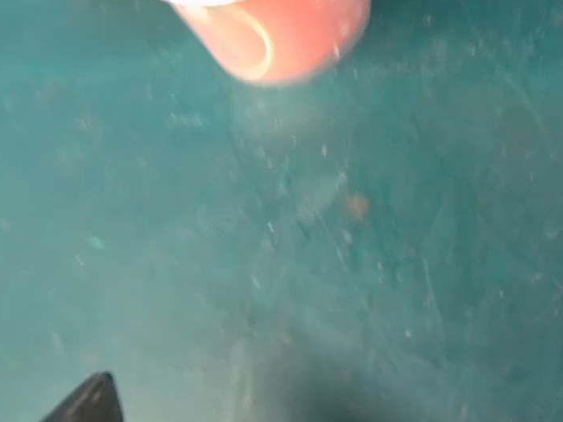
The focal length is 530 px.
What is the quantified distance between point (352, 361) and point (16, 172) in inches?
5.41

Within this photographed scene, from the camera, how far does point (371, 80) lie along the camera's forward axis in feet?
0.593

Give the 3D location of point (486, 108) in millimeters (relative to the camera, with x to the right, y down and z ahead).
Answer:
(67, -31, 164)

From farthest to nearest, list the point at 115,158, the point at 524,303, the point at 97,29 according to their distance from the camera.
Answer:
the point at 97,29
the point at 115,158
the point at 524,303

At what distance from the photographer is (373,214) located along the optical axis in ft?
0.532

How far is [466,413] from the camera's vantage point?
13.6cm

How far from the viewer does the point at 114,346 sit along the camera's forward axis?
17.0 cm

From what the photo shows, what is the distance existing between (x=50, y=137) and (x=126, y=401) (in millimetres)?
98

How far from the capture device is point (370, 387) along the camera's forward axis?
0.145 m

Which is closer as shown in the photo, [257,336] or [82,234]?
[257,336]

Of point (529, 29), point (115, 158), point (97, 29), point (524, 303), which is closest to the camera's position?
point (524, 303)

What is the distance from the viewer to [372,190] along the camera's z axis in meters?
0.165

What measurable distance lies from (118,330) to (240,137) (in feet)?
0.215

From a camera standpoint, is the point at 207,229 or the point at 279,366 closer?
the point at 279,366

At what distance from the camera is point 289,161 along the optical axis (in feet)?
0.583

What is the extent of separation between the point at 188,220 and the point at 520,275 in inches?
4.02

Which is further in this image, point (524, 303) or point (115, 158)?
point (115, 158)

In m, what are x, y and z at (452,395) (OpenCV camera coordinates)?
(0.044, 0.042, 0.138)

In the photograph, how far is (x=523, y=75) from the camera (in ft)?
0.540

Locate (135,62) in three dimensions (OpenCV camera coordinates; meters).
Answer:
(-0.056, -0.056, 0.215)

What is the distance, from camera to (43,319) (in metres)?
0.181

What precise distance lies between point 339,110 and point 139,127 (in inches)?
2.90

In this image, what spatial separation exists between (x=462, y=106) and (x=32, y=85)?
0.553 feet
